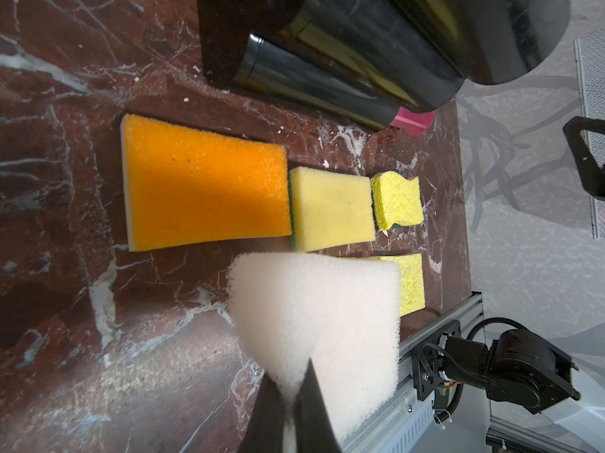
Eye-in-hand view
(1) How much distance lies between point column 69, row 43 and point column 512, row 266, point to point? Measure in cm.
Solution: Point column 69, row 43 and point column 512, row 266 are 83.3 centimetres apart.
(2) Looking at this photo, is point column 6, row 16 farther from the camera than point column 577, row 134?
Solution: no
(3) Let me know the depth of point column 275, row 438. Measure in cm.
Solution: From the lens, point column 275, row 438 is about 6.0 centimetres away.
